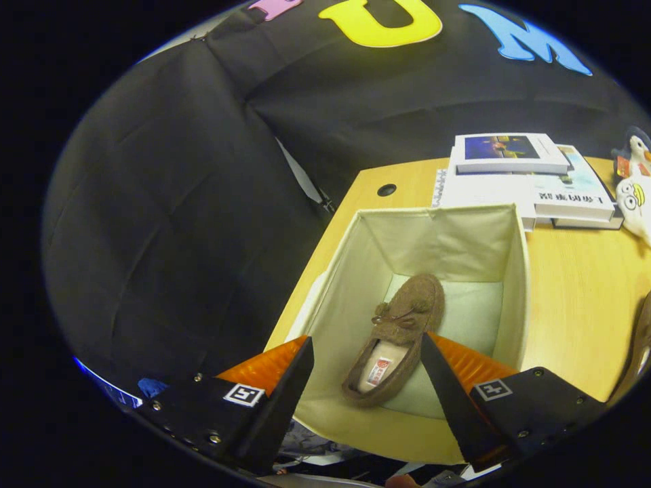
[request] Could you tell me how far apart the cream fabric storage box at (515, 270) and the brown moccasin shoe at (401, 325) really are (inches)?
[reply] 6.4in.
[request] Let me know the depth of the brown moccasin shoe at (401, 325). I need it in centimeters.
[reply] 25.6cm.
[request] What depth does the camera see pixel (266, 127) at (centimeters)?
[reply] 77.2cm.
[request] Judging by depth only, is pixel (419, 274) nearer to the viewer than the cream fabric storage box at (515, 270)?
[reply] No.
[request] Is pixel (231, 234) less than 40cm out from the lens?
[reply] No.
